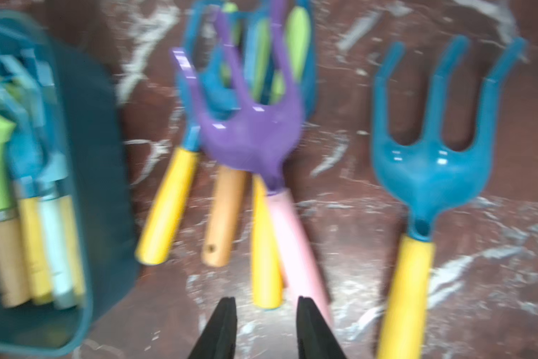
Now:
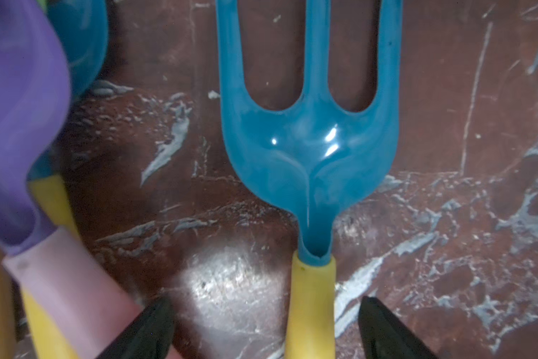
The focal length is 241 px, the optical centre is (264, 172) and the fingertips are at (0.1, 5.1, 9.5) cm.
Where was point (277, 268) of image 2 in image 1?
[387, 246]
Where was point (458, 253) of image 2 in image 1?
out of view
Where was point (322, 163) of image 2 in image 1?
[431, 179]
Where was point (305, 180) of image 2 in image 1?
[417, 187]
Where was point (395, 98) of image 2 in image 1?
[490, 145]
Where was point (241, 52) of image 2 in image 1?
[385, 112]
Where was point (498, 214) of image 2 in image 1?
out of view
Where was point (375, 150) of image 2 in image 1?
[470, 176]
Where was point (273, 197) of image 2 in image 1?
[395, 192]
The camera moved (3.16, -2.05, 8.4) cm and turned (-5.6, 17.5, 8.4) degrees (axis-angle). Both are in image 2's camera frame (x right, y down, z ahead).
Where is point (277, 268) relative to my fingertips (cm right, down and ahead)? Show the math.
In image 1: (387, 246)
Lens distortion: small
Corrected for the turn = (387, 246) rotated by (5.6, -17.5, -8.4) degrees = (310, 203)
Parallax in y = 203 − 268 = -65 px
Pixels from centre = 203 − 172 = 31 px
Depth = (focal length × move down − pixels from centre × move ahead) ÷ parallax = (241 × (-2.05) − 31 × 8.4) ÷ (-65) = (-494.05 − 260.4) ÷ (-65) = -754.45 ÷ (-65) = 11.6 cm
Right of the camera ≈ 0.7 cm
Down from the camera ≈ 4.3 cm
From the fingertips = (right, down, depth) − fingertips = (0.7, 4.3, 11.6) − (0.1, 5.1, 9.5) = (0.6, -0.8, 2.1) cm
Between the fingers? no
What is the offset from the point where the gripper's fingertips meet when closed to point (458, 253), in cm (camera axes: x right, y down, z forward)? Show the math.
In image 1: out of view, so can't triangulate
Depth ≈ 12.0 cm
Right of the camera ≈ 9.7 cm
Down from the camera ≈ 3.8 cm
From the fingertips = (right, down, depth) − fingertips = (9.7, 3.8, 12.0) − (0.1, 5.1, 9.5) = (9.6, -1.3, 2.5) cm
Between the fingers? no
